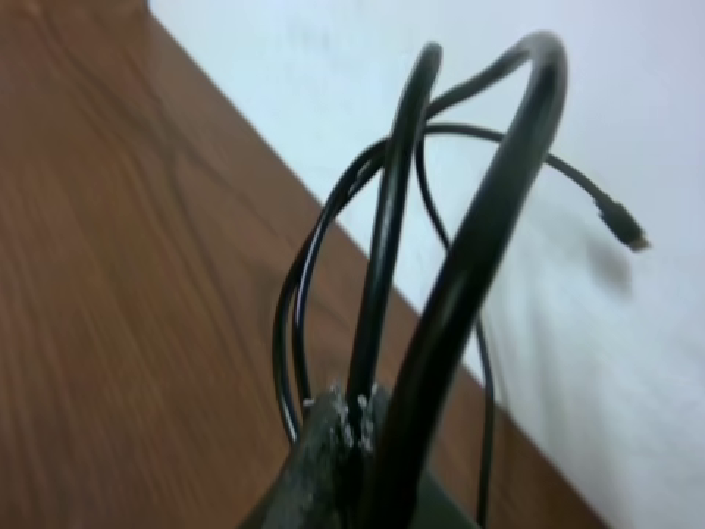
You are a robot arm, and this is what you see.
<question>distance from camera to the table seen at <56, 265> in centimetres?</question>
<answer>35.4</answer>
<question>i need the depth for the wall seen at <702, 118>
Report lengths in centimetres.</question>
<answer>21.5</answer>
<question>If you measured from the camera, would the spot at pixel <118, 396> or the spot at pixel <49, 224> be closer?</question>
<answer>spot at pixel <118, 396></answer>
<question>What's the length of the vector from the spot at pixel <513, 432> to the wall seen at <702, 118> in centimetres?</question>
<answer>23.8</answer>
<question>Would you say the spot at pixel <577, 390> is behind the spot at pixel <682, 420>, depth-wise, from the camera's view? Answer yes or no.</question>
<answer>yes</answer>
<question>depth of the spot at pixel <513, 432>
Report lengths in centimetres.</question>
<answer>35.3</answer>
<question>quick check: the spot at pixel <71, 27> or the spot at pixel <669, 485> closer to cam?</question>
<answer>spot at pixel <669, 485></answer>
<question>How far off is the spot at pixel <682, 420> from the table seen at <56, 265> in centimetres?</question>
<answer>42.5</answer>
